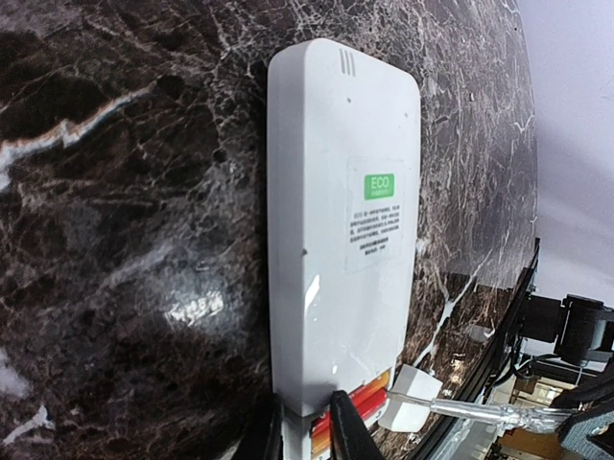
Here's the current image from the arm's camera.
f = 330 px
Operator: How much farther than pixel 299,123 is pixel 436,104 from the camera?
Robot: 0.081 meters
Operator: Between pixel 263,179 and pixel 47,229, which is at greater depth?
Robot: pixel 263,179
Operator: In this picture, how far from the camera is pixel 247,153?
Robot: 0.081 meters
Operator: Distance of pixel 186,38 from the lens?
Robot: 0.065 meters
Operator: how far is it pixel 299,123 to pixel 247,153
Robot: 0.018 meters
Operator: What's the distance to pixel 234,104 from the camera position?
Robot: 0.077 meters
